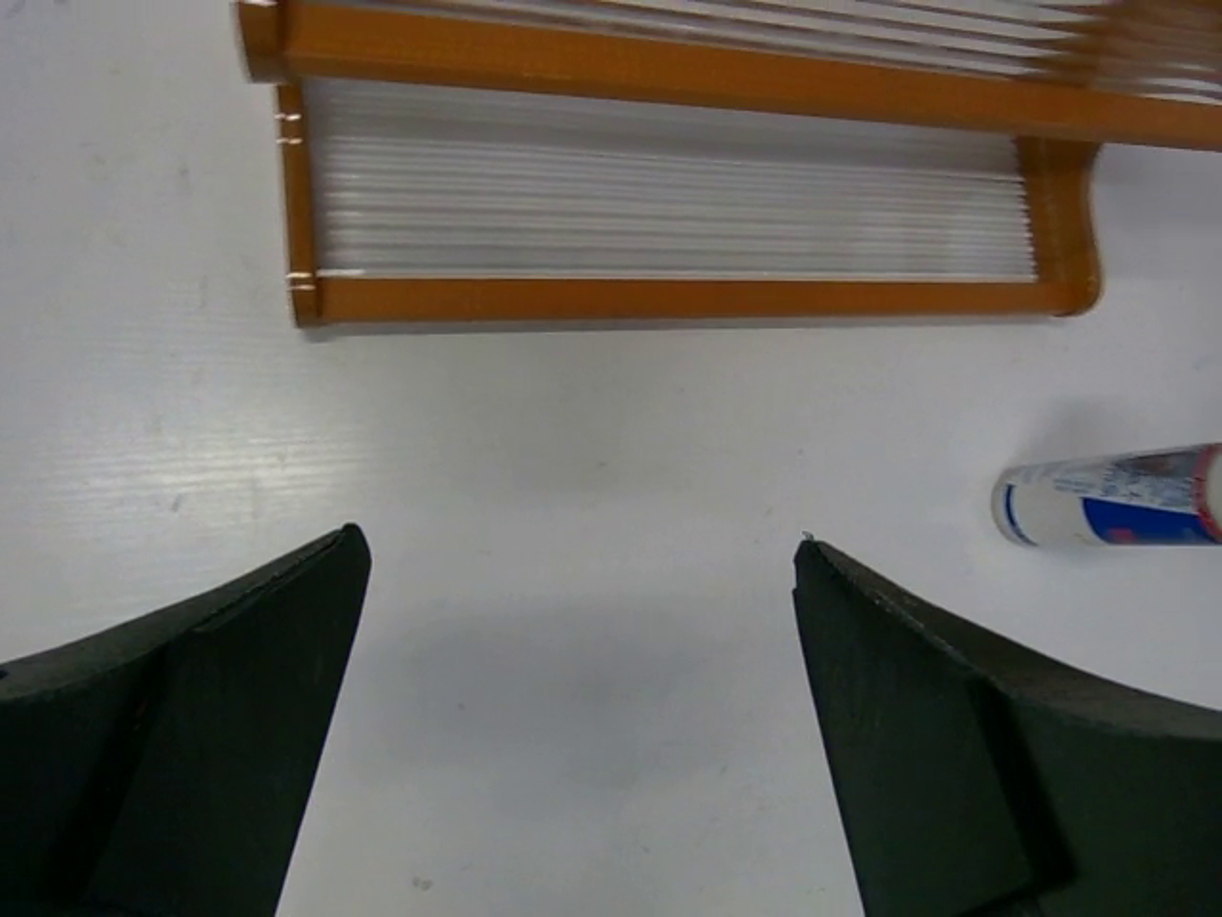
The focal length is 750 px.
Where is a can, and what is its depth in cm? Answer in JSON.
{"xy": [1142, 497], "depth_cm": 38.6}
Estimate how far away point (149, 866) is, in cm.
8.2
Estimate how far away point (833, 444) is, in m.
0.451
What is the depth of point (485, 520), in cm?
38.3
